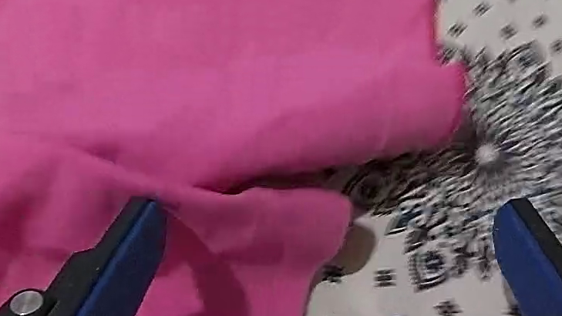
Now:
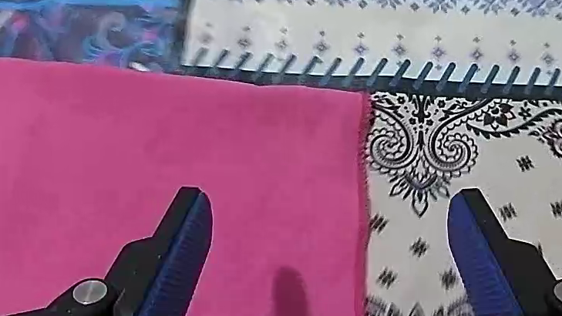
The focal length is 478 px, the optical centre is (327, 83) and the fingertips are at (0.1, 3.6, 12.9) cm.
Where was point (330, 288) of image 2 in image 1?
[408, 35]
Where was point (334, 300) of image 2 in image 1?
[411, 44]
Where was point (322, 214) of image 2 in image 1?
out of view
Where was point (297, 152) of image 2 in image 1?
out of view
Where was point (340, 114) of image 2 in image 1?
out of view
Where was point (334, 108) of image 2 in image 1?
out of view
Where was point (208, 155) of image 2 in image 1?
out of view
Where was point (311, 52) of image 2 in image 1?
out of view
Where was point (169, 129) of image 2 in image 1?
out of view
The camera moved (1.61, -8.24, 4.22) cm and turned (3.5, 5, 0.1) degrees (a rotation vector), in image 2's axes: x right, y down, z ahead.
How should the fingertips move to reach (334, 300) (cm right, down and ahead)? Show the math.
Same point in image 1: (411, 44)
Lens distortion: too large to triangulate
Depth ≈ 15.8 cm
Right of the camera ≈ 0.2 cm
Down from the camera ≈ 7.7 cm
From the fingertips = (right, down, depth) - fingertips = (0.2, 7.7, 15.8) - (0.1, 3.6, 12.9) = (0.1, 4.1, 2.9) cm
Is that point where the fingertips would close? no
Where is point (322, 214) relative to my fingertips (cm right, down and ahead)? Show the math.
Same point in image 1: out of view, so can't triangulate
Depth ≈ 17.7 cm
Right of the camera = (x - centre x) × depth / focal length = (322 - 327) × 17.7 / 478 = -0.2 cm
Down from the camera = (y - centre y) × depth / focal length = (214 - 83) × 17.7 / 478 = 4.9 cm
From the fingertips = (right, down, depth) - fingertips = (-0.2, 4.9, 17.7) - (0.1, 3.6, 12.9) = (-0.3, 1.3, 4.8) cm
Is that point where the fingertips would close? no
